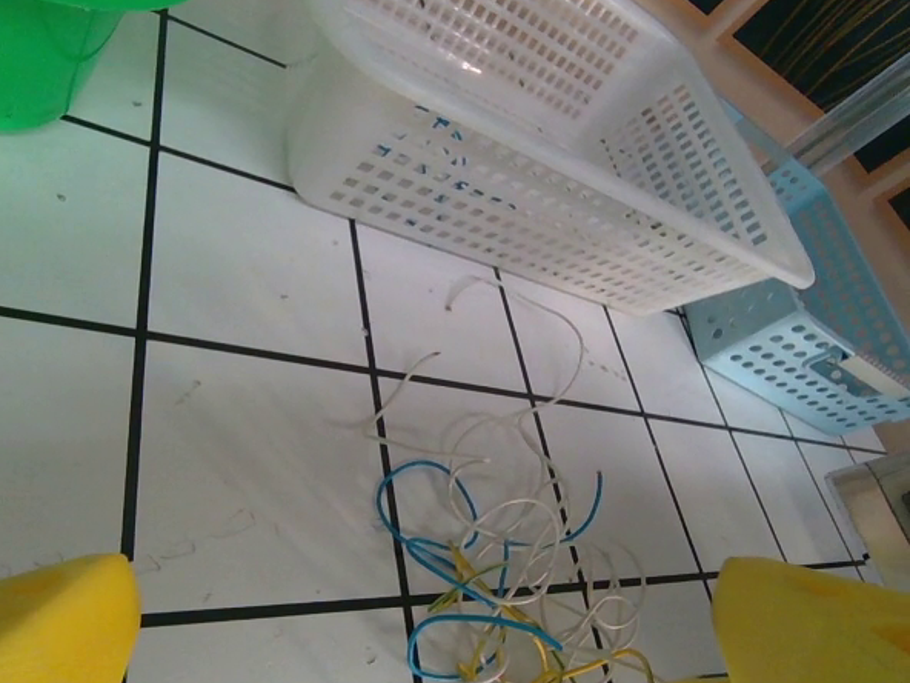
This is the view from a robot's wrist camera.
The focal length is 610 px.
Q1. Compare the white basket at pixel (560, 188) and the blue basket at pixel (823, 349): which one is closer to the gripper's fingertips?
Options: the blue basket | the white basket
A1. the white basket

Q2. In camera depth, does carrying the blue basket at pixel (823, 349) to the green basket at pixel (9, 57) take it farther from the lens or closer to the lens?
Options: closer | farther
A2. closer

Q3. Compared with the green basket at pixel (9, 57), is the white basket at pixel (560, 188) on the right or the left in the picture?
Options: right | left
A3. right

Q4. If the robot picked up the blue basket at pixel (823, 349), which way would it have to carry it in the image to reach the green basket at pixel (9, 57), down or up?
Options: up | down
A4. up

